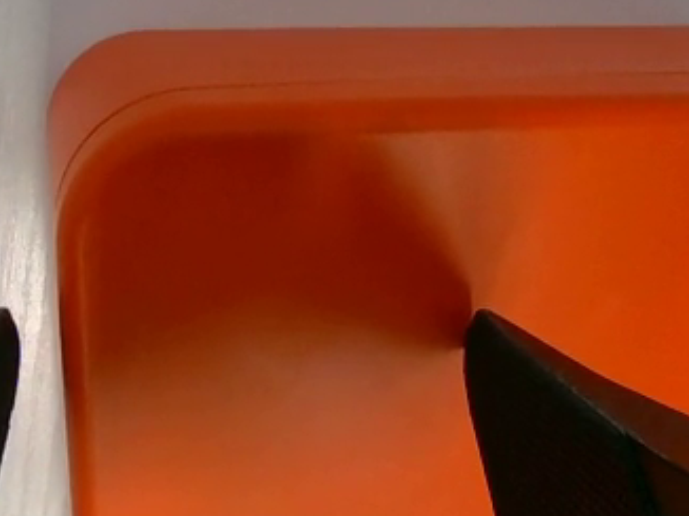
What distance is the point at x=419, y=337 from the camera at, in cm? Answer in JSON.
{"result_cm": 14.1}
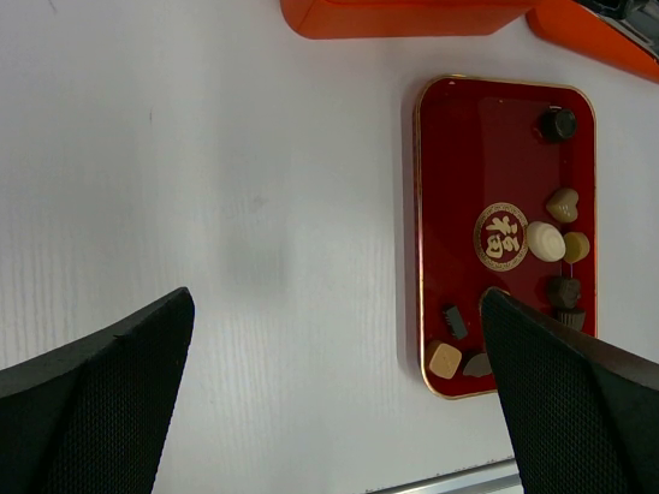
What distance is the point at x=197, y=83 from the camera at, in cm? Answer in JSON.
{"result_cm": 30.3}
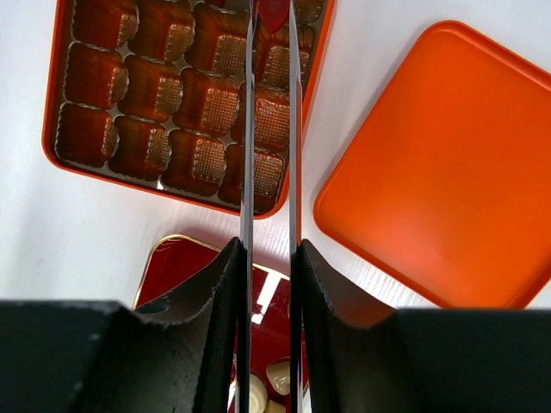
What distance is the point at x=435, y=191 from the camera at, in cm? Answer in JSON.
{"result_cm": 26.7}
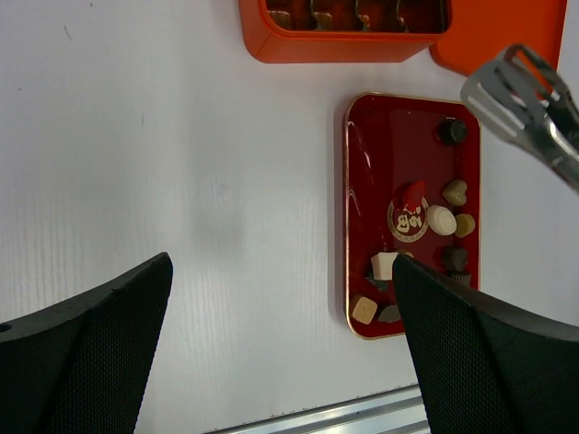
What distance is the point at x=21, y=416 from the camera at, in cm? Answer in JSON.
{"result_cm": 6.7}
